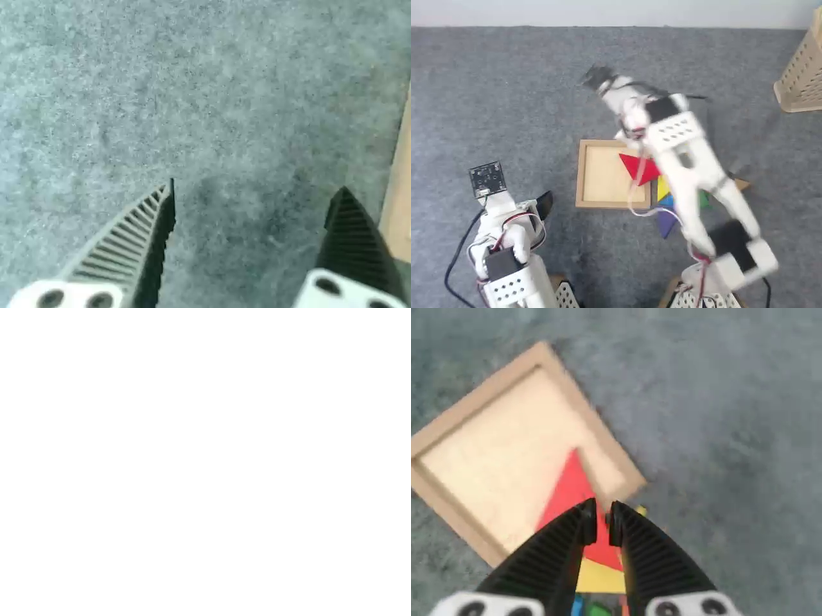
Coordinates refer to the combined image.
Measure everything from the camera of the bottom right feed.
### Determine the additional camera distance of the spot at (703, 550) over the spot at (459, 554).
Approximately 34 millimetres

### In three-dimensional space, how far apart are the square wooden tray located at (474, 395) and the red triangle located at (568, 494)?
Approximately 90 millimetres

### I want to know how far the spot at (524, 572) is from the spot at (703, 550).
Approximately 189 millimetres

